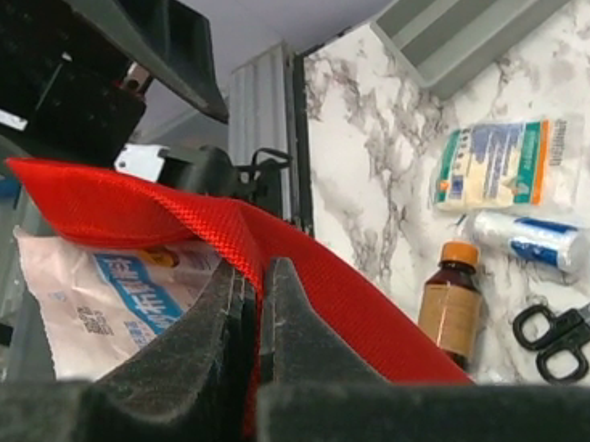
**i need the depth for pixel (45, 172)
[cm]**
19.2 cm

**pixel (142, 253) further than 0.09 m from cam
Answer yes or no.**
yes

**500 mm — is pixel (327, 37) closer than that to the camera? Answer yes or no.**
no

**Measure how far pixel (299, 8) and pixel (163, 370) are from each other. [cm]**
76.4 cm

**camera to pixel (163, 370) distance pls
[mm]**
79 mm

